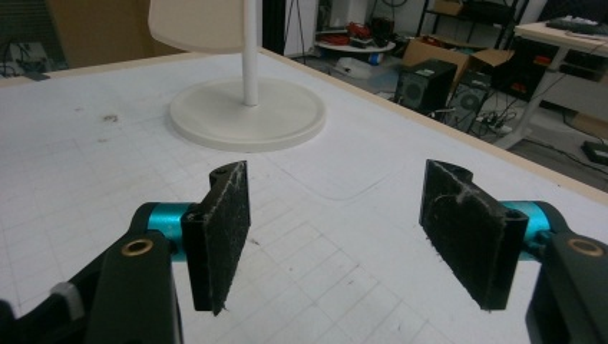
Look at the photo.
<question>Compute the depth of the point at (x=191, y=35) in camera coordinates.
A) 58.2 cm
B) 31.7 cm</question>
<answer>B) 31.7 cm</answer>
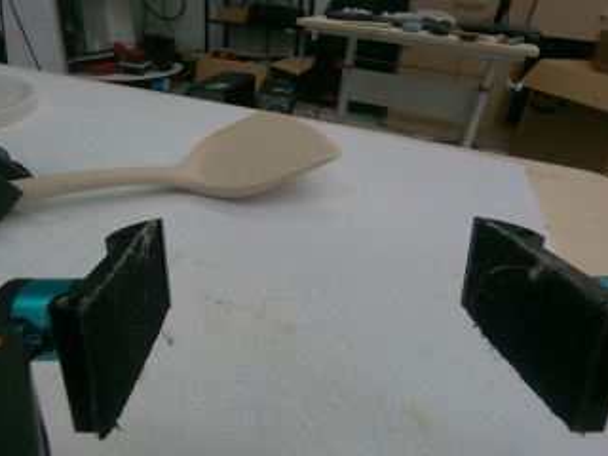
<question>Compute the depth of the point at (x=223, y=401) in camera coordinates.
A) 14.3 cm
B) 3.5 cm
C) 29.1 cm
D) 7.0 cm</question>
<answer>A) 14.3 cm</answer>
